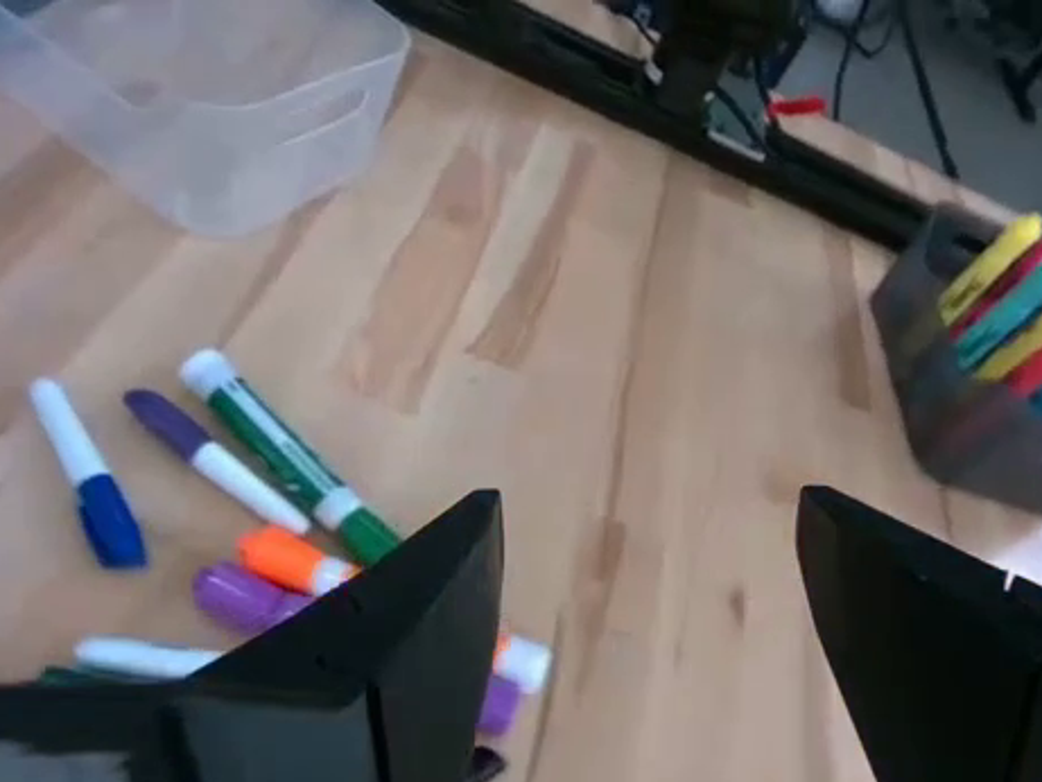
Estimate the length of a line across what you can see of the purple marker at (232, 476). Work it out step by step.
Actual size ≈ 8.9 cm
Opposite edges: (130, 391), (302, 534)
Apparent size = √((302 − 130)² + (534 − 391)²) = 224 px
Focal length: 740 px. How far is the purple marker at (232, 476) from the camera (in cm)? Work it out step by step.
Distance = focal length × actual size / apparent size = 740 × 8.9 / 224 = 29.4 cm
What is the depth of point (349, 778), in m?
0.054
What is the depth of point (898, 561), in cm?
7.9
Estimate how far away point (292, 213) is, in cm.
38.6
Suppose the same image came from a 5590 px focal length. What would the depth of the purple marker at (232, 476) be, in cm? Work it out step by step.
Distance = focal length × actual size / apparent size = 5590 × 8.9 / 224 = 222.1 cm
